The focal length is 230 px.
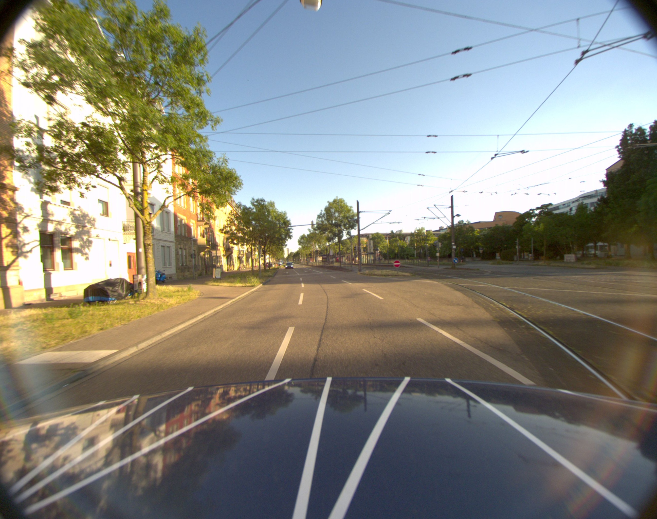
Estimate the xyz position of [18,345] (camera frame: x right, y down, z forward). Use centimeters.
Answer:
(-694, 185, 515)

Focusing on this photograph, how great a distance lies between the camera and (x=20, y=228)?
10370 millimetres

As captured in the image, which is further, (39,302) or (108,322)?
(39,302)

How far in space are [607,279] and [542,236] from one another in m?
23.1

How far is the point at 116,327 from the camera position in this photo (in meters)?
6.42

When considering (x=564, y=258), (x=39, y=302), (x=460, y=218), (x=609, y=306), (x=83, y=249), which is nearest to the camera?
(x=609, y=306)

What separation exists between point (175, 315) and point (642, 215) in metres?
34.2

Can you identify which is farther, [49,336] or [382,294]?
[382,294]

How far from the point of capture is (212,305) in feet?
30.8

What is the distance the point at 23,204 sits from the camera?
10.5m

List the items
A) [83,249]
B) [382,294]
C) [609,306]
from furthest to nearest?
[83,249], [382,294], [609,306]

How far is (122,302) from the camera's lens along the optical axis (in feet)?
34.0

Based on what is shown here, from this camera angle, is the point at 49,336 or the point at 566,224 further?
the point at 566,224

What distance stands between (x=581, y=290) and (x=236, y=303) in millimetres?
13800

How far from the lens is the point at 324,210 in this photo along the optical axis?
3478 cm

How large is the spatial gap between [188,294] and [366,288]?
9.34 m

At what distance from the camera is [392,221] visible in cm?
2750

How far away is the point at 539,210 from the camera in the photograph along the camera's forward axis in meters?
40.8

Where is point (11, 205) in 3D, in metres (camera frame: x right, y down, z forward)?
(-13.71, -2.44, 9.93)

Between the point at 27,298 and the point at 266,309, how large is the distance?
38.0 feet

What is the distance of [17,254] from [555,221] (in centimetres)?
5262

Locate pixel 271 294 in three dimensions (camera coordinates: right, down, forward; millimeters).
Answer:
(-3197, 1764, 12707)

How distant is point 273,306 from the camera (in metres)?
9.08
